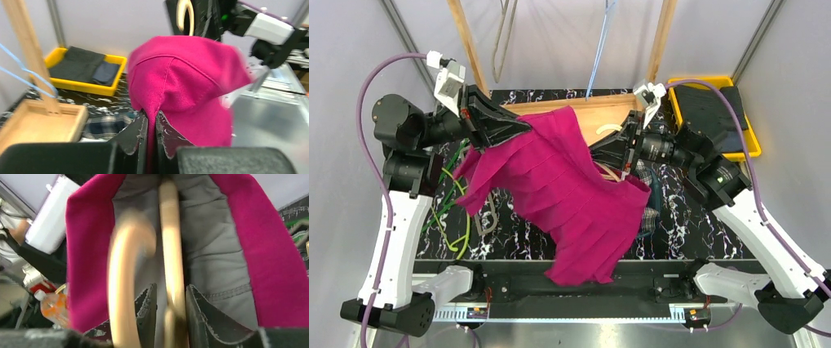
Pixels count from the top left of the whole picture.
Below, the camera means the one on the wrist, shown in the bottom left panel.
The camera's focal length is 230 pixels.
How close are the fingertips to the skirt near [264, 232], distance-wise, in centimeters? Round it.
7 centimeters
